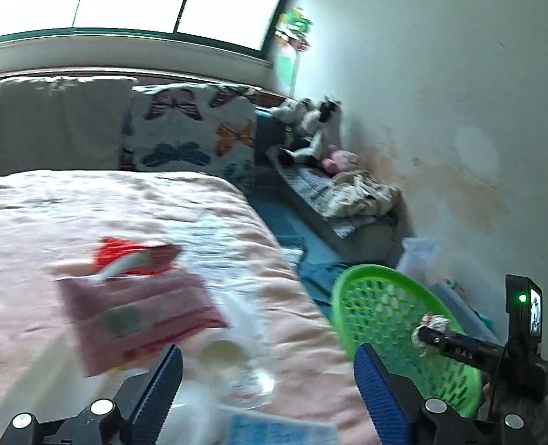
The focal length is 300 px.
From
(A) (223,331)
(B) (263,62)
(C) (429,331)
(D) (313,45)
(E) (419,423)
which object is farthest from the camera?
(B) (263,62)

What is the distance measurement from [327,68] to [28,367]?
5.444 ft

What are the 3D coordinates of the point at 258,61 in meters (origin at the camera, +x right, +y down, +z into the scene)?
(-0.097, -1.145, 1.874)

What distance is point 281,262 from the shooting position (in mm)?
402

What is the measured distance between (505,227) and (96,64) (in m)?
2.115

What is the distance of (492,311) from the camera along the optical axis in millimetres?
750

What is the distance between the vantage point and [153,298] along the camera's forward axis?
7.91 inches

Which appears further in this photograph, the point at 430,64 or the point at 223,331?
the point at 430,64

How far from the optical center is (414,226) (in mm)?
1057

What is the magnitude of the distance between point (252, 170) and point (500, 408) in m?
1.247

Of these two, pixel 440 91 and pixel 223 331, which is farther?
pixel 440 91

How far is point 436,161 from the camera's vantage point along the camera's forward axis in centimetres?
97.5

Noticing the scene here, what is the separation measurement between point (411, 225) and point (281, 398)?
1.003 m

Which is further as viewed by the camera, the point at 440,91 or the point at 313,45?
the point at 313,45

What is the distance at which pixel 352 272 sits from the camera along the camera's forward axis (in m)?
0.402

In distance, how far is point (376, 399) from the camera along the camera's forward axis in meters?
0.085

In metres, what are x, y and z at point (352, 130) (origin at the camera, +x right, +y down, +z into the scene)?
(0.367, -0.443, 1.332)

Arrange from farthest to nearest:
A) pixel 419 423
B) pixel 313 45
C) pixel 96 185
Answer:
pixel 313 45 > pixel 96 185 > pixel 419 423

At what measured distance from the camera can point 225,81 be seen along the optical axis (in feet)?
6.023

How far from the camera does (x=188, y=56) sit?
5.393ft

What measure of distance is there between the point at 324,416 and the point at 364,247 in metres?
0.897

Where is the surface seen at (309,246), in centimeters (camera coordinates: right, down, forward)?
(12.8, 8.7, 108.3)

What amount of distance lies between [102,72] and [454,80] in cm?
159.0
